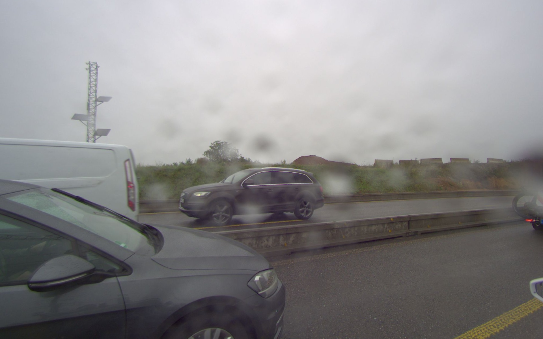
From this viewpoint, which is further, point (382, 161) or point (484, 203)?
point (382, 161)

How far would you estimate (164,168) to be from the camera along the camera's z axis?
199 inches

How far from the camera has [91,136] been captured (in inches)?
176

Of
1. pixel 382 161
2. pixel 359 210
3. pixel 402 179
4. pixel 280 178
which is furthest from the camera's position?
pixel 382 161

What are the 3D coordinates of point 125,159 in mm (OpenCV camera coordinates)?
(-2517, -203, 4736)

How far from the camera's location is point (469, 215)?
327 inches

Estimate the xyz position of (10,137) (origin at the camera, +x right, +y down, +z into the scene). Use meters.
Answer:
(-3.74, -0.46, 3.95)

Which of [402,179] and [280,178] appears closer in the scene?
[280,178]

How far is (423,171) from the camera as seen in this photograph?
1336 inches

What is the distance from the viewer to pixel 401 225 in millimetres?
7046

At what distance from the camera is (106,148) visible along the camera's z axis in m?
4.64

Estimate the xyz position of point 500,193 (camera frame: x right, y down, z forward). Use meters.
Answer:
(6.03, 0.55, 7.39)

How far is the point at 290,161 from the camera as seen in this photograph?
2653 cm

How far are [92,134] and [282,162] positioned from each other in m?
21.9

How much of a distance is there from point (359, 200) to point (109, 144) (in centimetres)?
1303

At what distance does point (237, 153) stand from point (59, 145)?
68798mm

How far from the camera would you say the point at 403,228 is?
7.13 metres

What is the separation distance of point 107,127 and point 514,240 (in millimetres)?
9539

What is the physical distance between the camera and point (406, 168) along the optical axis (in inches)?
1277

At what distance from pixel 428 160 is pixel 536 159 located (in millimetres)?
21139

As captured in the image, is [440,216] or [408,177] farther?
[408,177]

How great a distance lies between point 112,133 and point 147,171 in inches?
32.3

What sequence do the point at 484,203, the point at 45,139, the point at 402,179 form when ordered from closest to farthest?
the point at 45,139 → the point at 484,203 → the point at 402,179
